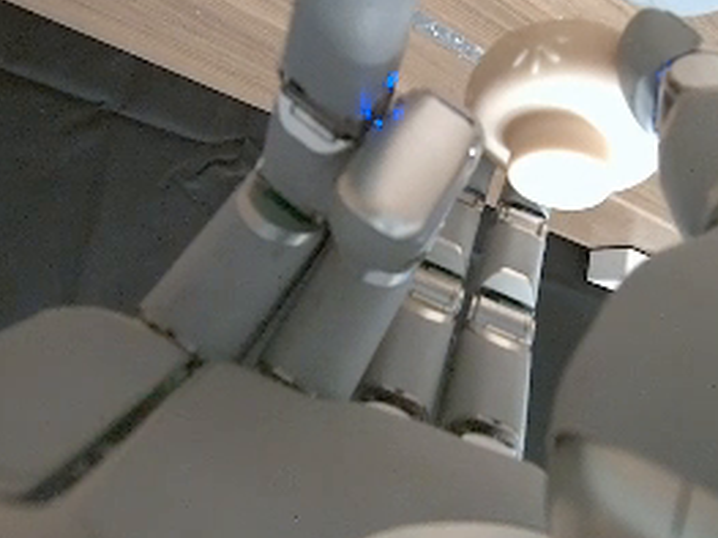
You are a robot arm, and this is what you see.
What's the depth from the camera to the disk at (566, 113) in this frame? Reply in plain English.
The distance between the lens and the disk at (566, 113) is 124 millimetres.
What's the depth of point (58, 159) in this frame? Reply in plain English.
The distance between the lens and point (58, 159) is 530 millimetres.
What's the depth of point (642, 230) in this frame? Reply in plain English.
The distance between the lens and point (642, 230) is 709 millimetres.
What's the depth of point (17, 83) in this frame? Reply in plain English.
The distance between the lens and point (17, 83) is 519 millimetres.
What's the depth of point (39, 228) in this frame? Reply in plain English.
The distance between the lens and point (39, 228) is 519 millimetres.
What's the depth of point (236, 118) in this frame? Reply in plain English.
The distance between the lens and point (236, 118) is 605 millimetres.
